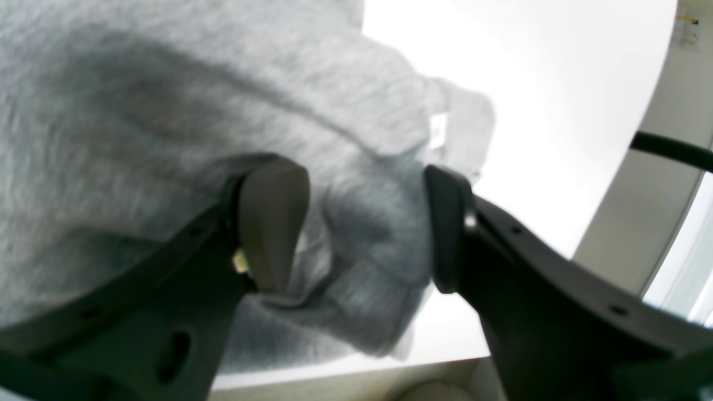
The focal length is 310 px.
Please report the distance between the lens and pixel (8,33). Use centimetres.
Approximately 7.3 cm.
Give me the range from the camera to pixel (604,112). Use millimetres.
Roughly 206 mm from the viewpoint.
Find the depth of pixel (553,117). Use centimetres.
Roughly 19.0 cm.
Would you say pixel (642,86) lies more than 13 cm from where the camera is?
yep
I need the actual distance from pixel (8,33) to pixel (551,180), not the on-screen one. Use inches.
10.2 in or so.
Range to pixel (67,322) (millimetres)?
Roughly 50 mm from the viewpoint.
